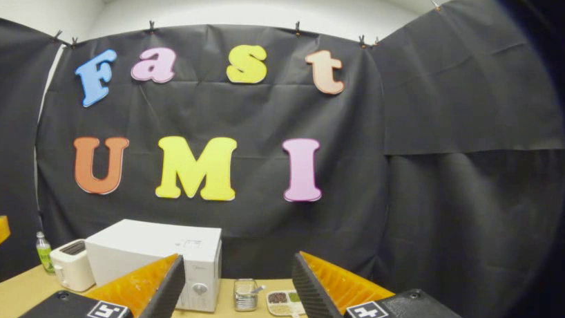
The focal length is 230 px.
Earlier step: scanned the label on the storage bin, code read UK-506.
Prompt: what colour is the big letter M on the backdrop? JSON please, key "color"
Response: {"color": "yellow"}

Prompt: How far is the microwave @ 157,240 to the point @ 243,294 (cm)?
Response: approx. 34.5 centimetres

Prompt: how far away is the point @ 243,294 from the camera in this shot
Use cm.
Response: approx. 58.2 centimetres

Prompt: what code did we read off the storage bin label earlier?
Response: UK-506

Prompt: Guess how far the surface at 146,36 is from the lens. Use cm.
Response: approx. 81.3 centimetres

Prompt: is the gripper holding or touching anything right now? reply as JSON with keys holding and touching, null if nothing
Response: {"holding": null, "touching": null}

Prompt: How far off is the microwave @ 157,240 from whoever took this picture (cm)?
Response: approx. 54.9 centimetres

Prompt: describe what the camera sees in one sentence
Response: A two-fingered gripper with orange and black jaws faces a table with a white microwave and some small kitchen items, in front of a black curtain with colourful letters on it.

